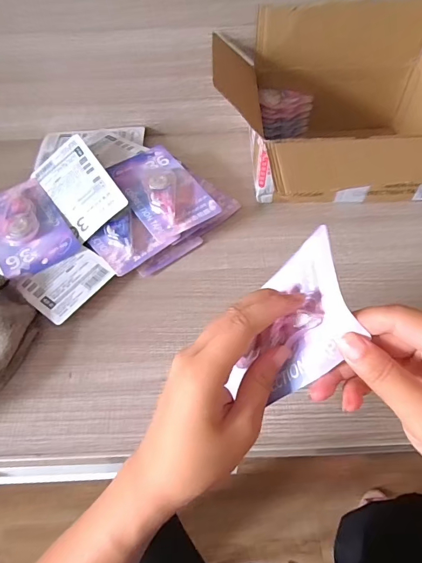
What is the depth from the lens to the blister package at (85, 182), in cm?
52.4
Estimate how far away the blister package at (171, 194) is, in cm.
51.7
